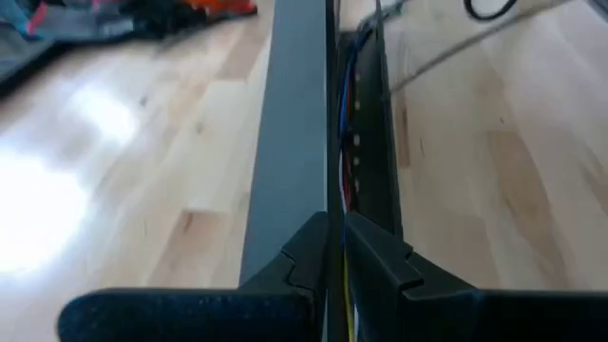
Subtracting the depth of the spot at (x=383, y=304) from that of the spot at (x=385, y=125) gives 21.0 centimeters.
Subtracting the depth of the spot at (x=327, y=224) from that of the spot at (x=218, y=141) gives 19.9 centimeters.
Subtracting the depth of the spot at (x=583, y=116) from that of the spot at (x=522, y=20) gives 11.7 centimeters.
In this image, the depth of the spot at (x=569, y=215) is roughly 20.1 centimeters.
Between the spot at (x=383, y=304) and the spot at (x=385, y=125), the distance is 22.8 centimeters.
